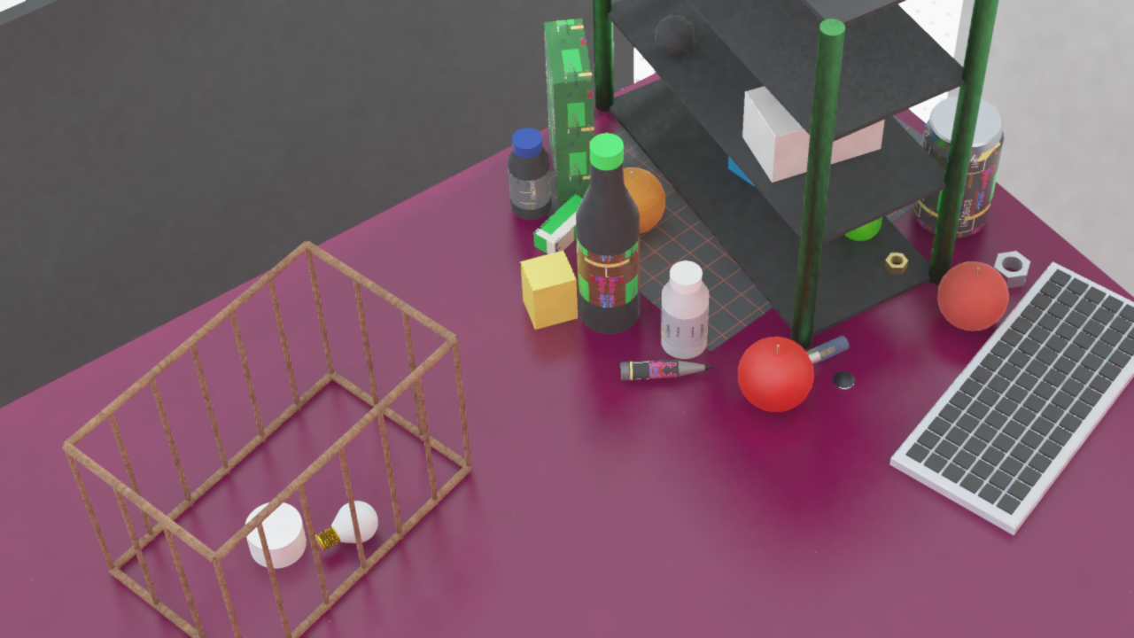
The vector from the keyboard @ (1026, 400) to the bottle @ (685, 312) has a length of 0.3 metres.
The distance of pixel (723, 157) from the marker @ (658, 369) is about 0.3 metres.
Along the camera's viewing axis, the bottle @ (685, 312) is 1.9 metres out.
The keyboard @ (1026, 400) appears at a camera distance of 1.9 metres.
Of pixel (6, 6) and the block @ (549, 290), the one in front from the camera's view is the block @ (549, 290).
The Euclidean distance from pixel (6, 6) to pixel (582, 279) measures 1.9 metres.
